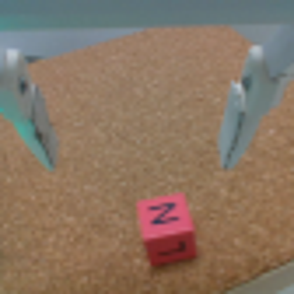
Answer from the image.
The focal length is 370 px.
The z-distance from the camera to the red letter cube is 0.252m.
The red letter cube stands 0.035m high.
